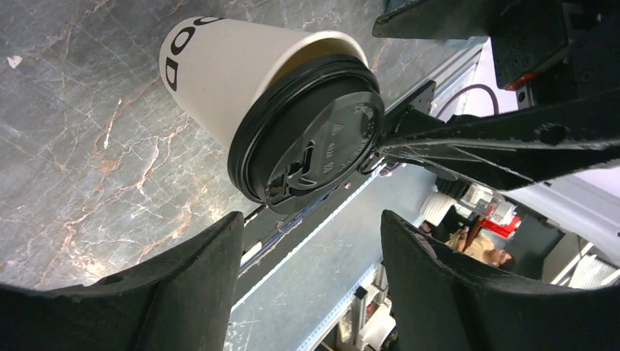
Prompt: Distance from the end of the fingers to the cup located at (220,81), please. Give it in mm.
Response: Around 76 mm to the cup located at (220,81).

